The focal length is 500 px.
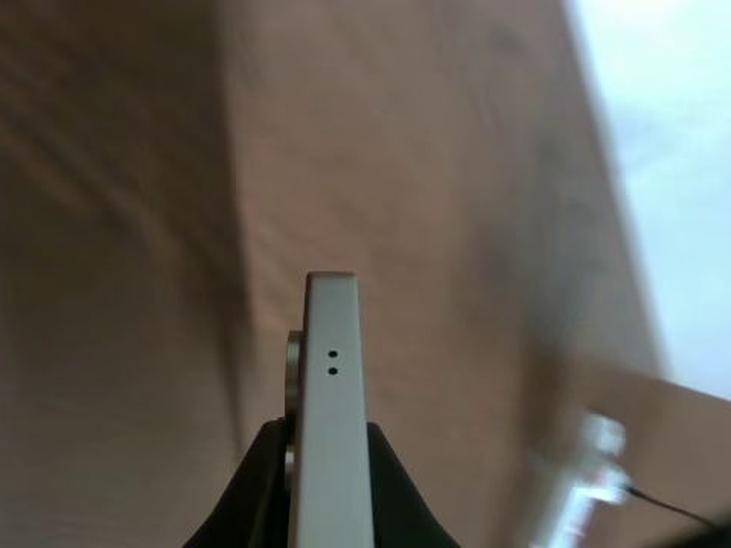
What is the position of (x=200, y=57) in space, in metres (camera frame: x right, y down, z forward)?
(-0.068, -0.090, 0.200)

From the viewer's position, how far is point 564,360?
60.2cm

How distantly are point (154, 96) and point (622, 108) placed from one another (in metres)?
0.461

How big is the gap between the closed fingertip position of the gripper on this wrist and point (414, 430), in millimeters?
312

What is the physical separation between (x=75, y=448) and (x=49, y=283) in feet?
0.237

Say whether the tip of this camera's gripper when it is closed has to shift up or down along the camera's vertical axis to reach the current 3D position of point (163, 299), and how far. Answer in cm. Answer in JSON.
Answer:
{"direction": "up", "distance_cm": 2.3}

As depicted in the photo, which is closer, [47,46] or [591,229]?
[47,46]

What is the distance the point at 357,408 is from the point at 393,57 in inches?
10.22

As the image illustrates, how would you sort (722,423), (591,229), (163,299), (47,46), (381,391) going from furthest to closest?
(722,423), (591,229), (381,391), (163,299), (47,46)

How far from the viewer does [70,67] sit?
0.167 m

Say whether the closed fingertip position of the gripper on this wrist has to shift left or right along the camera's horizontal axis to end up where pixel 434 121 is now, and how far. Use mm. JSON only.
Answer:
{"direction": "right", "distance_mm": 51}

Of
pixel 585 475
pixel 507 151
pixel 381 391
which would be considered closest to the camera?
pixel 381 391

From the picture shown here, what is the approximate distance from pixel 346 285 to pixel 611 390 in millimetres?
834

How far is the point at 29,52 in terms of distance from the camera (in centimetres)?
15.8

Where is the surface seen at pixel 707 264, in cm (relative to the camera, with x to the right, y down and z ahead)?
(44.3, -1.3, 66.3)

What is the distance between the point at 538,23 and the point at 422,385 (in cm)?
29.4

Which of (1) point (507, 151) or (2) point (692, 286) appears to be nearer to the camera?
(1) point (507, 151)

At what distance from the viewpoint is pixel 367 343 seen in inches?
12.71

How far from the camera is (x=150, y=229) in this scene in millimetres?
201

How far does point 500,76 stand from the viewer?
366 mm

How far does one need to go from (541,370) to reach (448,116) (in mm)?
339

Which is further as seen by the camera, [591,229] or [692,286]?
[692,286]

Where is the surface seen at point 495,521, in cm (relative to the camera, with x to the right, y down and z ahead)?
(14.7, 28.1, 56.7)

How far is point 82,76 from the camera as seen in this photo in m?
0.171

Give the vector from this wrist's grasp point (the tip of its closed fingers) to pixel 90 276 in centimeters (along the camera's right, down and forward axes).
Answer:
(-10.2, -3.3, 9.3)

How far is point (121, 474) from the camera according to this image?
21.6 cm

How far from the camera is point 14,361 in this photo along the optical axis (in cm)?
17.5
